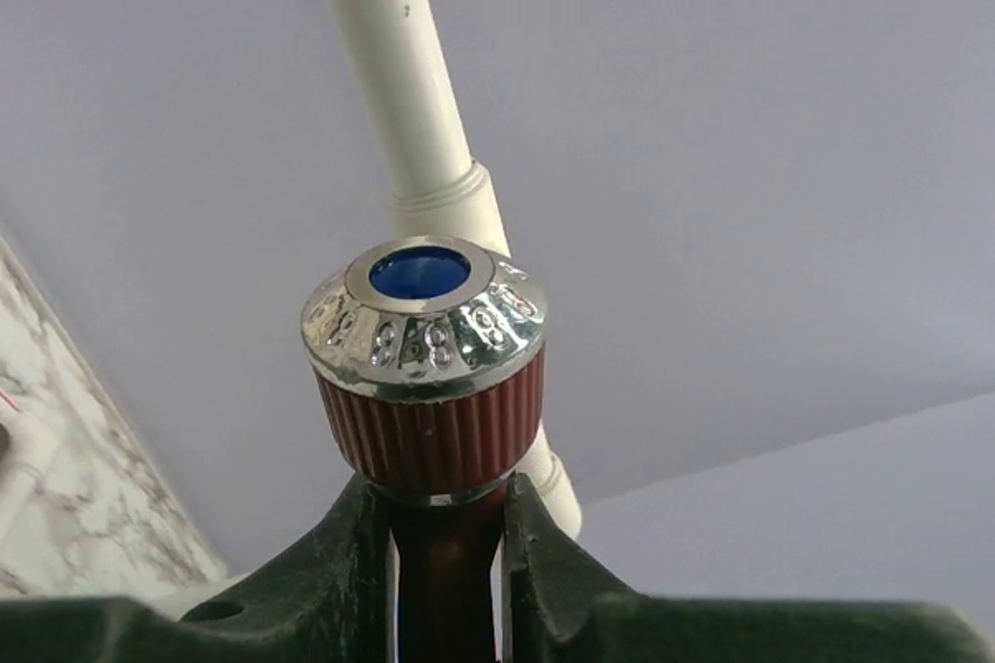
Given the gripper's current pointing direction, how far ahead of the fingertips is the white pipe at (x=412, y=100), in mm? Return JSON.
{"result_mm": 86}

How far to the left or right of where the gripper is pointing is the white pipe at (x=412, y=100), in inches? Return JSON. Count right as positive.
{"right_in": -0.4}

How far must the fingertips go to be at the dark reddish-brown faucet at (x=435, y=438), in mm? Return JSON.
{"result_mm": 56}

